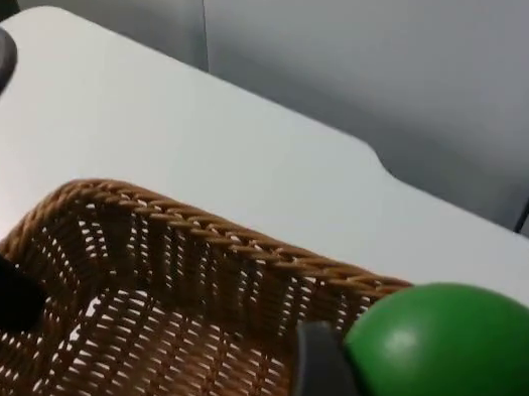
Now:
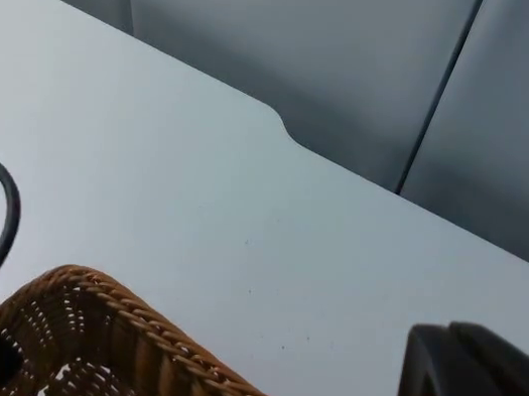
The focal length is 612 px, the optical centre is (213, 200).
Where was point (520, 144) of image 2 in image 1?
out of view
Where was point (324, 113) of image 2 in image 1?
[421, 146]
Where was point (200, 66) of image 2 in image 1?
[277, 102]
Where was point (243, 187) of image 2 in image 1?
[333, 227]
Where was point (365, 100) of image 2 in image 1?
[471, 128]
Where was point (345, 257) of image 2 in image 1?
hidden
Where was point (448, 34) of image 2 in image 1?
out of view
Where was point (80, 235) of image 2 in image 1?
hidden
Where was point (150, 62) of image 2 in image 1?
[226, 97]
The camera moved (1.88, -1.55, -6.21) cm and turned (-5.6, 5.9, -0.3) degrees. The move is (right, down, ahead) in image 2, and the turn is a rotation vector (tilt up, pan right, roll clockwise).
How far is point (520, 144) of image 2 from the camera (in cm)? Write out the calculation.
Match in image 1: out of view, so can't triangulate
Depth ≈ 54.8 cm
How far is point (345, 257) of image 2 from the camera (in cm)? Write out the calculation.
Match in image 1: hidden, so can't triangulate
Depth ≈ 54.5 cm
